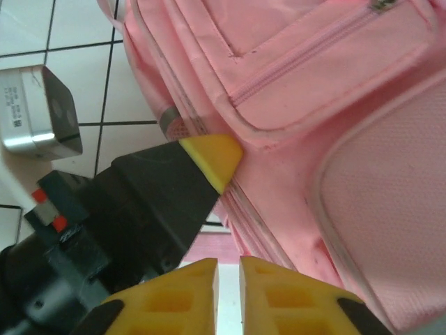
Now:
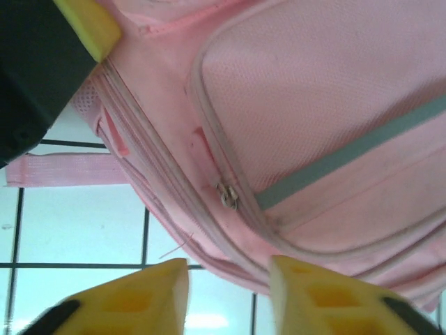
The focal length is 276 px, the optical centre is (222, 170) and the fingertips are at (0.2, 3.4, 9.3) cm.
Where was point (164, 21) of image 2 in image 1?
[280, 140]
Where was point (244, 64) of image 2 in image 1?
[370, 183]
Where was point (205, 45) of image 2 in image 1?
[324, 162]
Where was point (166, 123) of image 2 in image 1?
[288, 235]
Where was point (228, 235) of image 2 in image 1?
out of view
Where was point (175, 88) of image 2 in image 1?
[296, 198]
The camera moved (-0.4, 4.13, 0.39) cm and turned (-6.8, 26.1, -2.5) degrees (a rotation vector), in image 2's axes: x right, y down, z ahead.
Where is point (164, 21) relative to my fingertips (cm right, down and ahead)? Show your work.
Same point in image 1: (280, 140)
Lens distortion: small
Corrected for the turn = (280, 140) rotated by (6.8, -26.1, 2.5) degrees = (154, 105)
Shift in y = 105 - 21 = 84 px
Pixels from centre = 105 - 170 = -65 px
Depth = (focal length × move down - pixels from centre × move ahead) / shift = (276 × 4.13 - (-65) × 0.39) / 84 = (1139.88 - (-25.35)) / 84 = 1165.23 / 84 = 13.9 cm
Right of the camera = (x - centre x) × depth / focal length = (164 - 222) × 13.9 / 276 = -2.9 cm
Down from the camera = (y - centre y) × depth / focal length = (21 - 170) × 13.9 / 276 = -7.5 cm
From the fingertips = (right, down, depth) - fingertips = (-2.9, -7.5, 13.9) - (0.2, 3.4, 9.3) = (-3.1, -10.9, 4.6) cm
Between the fingers? no
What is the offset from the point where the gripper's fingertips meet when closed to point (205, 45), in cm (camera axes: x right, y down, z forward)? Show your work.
Same point in image 1: (324, 162)
Lens distortion: small
Corrected for the turn = (324, 162) rotated by (6.8, -26.1, 2.5) degrees = (195, 131)
Shift in y = 131 - 45 = 86 px
Pixels from centre = 131 - 170 = -39 px
Depth = (focal length × move down - pixels from centre × move ahead) / shift = (276 × 4.13 - (-39) × 0.39) / 86 = (1139.88 - (-15.21)) / 86 = 1155.09 / 86 = 13.4 cm
Right of the camera = (x - centre x) × depth / focal length = (205 - 222) × 13.4 / 276 = -0.8 cm
Down from the camera = (y - centre y) × depth / focal length = (45 - 170) × 13.4 / 276 = -6.1 cm
From the fingertips = (right, down, depth) - fingertips = (-0.8, -6.1, 13.4) - (0.2, 3.4, 9.3) = (-1.0, -9.5, 4.1) cm
Between the fingers? no
